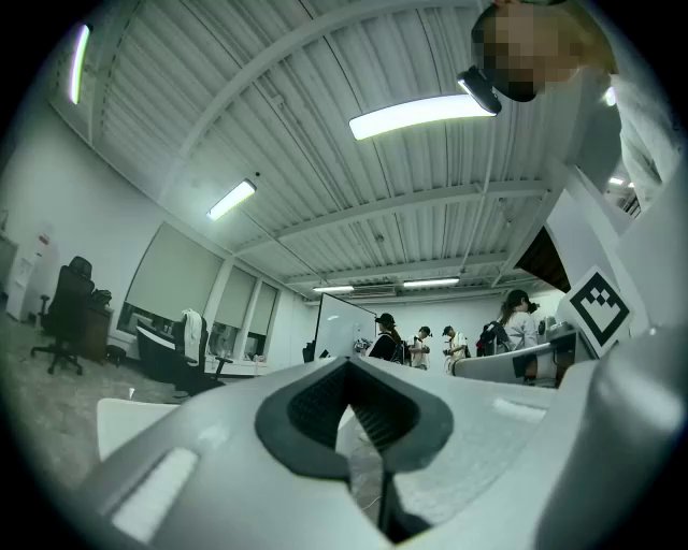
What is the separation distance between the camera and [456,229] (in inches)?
86.51

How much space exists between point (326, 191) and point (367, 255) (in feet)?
4.99

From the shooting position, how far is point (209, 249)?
281.4 cm

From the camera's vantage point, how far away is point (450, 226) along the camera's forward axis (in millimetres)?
2158

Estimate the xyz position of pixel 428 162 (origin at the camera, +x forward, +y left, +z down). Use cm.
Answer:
(141.0, -88.0, -120.4)

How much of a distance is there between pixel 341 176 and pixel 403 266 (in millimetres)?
2145

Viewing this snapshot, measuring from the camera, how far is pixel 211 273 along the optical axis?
2884 mm

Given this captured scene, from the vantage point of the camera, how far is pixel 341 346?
1.84 metres

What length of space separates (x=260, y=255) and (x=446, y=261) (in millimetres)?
3950

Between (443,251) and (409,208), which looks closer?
(409,208)

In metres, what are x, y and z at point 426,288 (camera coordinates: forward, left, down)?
(4.036, -2.139, 0.341)

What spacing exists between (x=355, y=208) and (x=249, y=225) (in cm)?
188.5

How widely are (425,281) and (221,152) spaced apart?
3833 mm

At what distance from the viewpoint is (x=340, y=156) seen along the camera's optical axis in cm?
148.3

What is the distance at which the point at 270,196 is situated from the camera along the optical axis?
1997mm

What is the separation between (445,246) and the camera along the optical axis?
8.526 ft

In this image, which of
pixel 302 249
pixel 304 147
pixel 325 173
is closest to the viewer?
pixel 304 147

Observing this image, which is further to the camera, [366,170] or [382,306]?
[382,306]

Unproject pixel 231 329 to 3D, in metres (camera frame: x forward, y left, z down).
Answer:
(3.155, 2.592, 1.226)

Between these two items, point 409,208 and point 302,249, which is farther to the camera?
point 302,249

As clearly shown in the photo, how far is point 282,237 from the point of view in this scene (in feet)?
8.40

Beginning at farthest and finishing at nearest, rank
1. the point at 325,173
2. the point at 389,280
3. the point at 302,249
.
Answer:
1. the point at 389,280
2. the point at 302,249
3. the point at 325,173

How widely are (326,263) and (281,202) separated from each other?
5.766 ft
